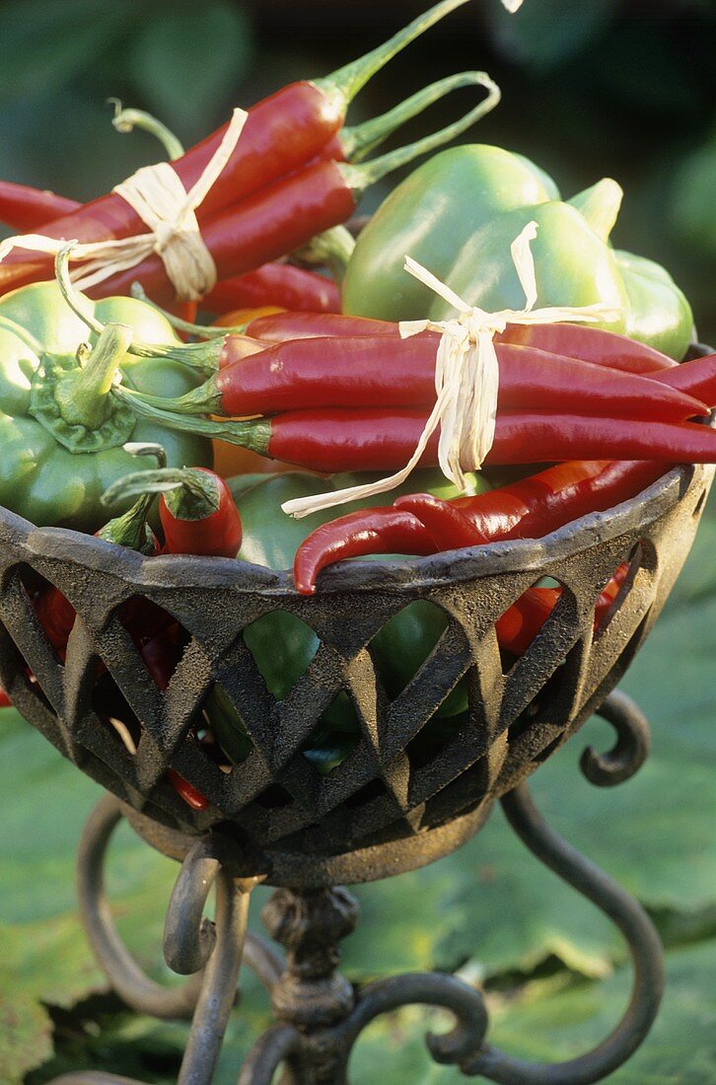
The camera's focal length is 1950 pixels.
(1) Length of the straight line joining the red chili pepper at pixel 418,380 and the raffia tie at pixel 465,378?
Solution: Approx. 14 millimeters.
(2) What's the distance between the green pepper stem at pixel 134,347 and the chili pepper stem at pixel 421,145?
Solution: Approx. 134 millimeters.
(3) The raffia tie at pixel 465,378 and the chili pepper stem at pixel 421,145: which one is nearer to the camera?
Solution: The raffia tie.
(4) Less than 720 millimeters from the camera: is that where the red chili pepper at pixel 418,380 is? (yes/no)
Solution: Yes.
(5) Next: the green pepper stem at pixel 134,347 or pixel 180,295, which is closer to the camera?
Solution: The green pepper stem at pixel 134,347.
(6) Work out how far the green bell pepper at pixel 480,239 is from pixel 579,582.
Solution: Approx. 112 millimeters.
